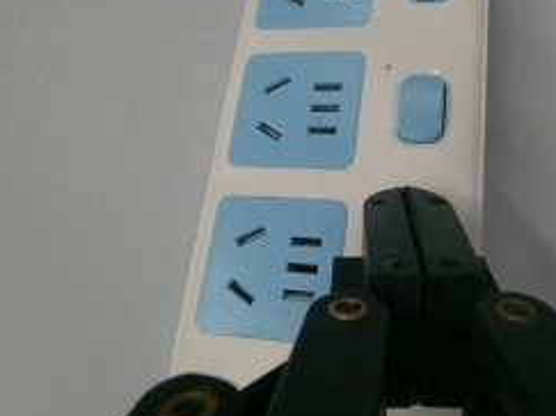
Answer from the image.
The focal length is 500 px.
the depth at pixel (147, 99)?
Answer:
about 7.4 in
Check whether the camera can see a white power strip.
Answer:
yes
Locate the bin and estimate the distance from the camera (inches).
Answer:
not in the image
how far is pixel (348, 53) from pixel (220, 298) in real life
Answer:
about 2.8 in
